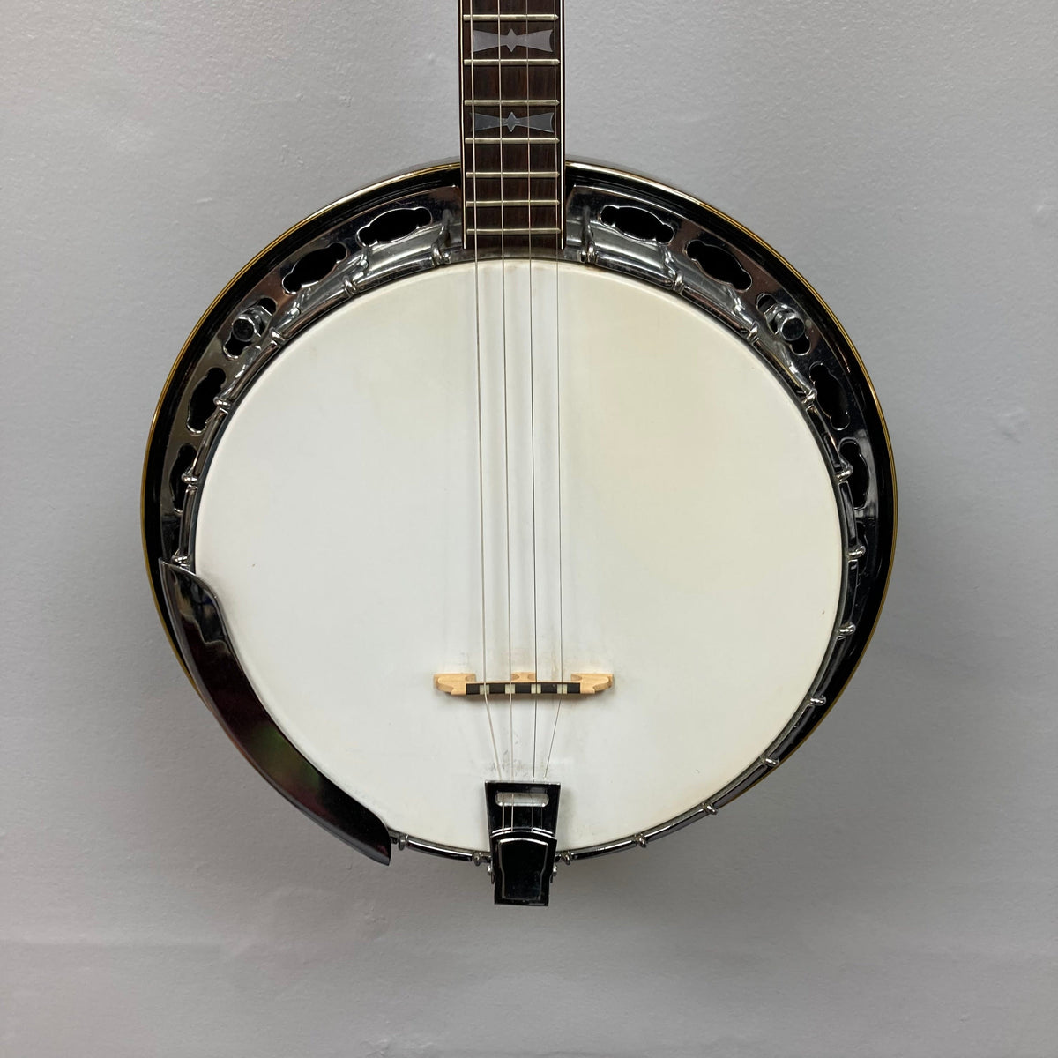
Q: Depth of the metal tailpiece at (522, 840) from the viewer? [cm]
A: 70.7 centimetres
Q: dist the fret wire at (511, 62) to the metal tailpiece at (522, 840)? [cm]
A: 34.3 centimetres
Q: Please estimate how far the bowtie fret inlay at (512, 40) lies from the banjo bridge at (523, 684). [cm]
A: 28.1 centimetres
Q: Let me check the distance from the surface at (689, 721) to the surface at (744, 296). [cm]
A: 19.4 centimetres
Q: What's the distance to the banjo bridge at (523, 684) from the camera position? [cm]
A: 70.2 centimetres
Q: depth of the surface at (357, 558)
[cm]
A: 70.1 centimetres
Q: Report the depth value at the fret wire at (511, 62). [cm]
A: 65.9 centimetres
